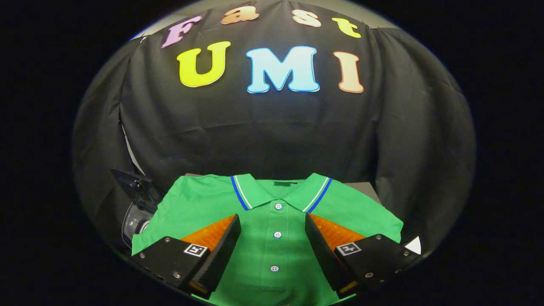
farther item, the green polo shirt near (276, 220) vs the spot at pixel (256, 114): the spot at pixel (256, 114)
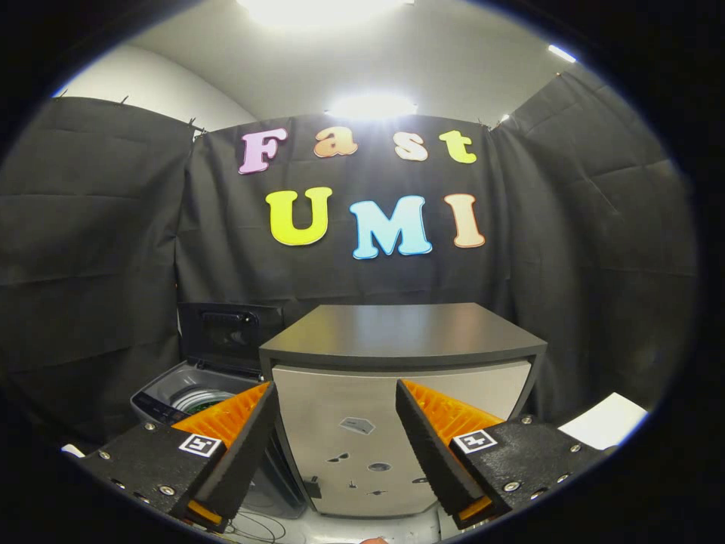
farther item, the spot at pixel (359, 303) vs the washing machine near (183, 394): the spot at pixel (359, 303)
